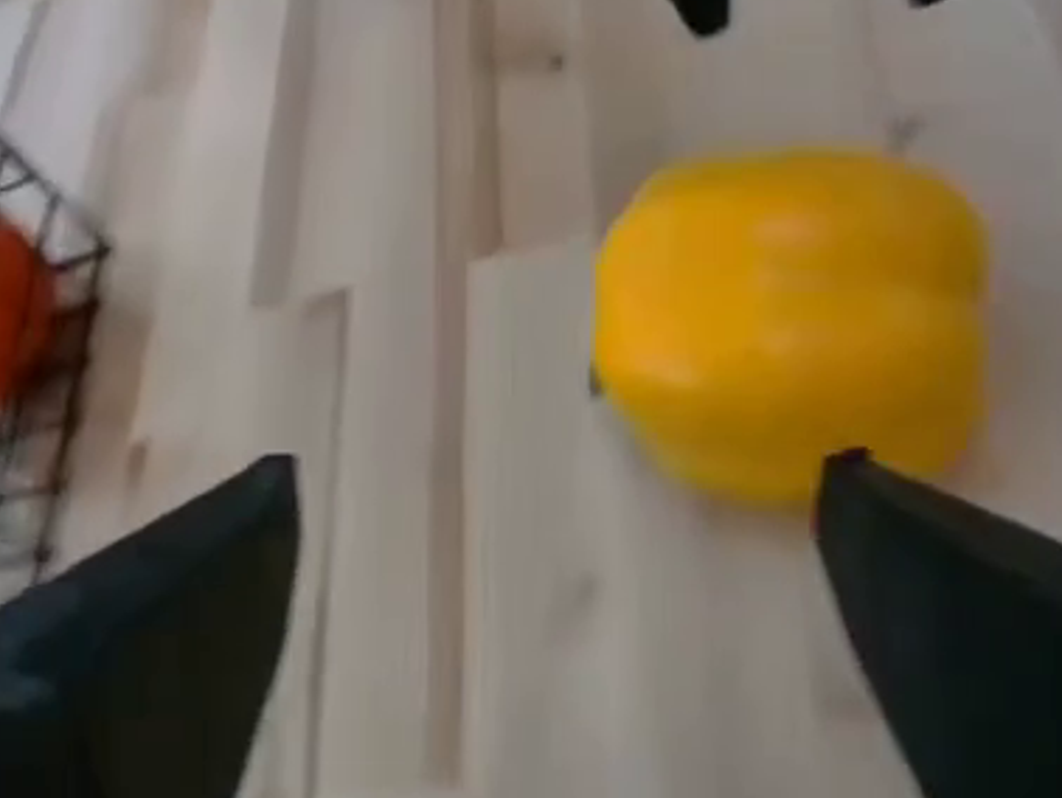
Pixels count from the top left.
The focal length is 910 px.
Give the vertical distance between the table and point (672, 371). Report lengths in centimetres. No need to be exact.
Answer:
6 cm
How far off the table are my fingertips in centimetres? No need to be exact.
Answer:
13 cm
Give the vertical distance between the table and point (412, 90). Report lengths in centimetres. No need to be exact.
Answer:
0 cm
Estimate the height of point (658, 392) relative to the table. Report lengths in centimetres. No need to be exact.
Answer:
6 cm
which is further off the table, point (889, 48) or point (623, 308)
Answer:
Point (623, 308)
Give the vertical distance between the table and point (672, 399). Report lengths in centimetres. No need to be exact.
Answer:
6 cm
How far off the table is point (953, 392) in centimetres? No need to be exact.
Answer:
5 cm
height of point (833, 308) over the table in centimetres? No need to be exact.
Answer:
7 cm
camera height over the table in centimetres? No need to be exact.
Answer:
23 cm
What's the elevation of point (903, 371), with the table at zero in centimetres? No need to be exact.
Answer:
6 cm
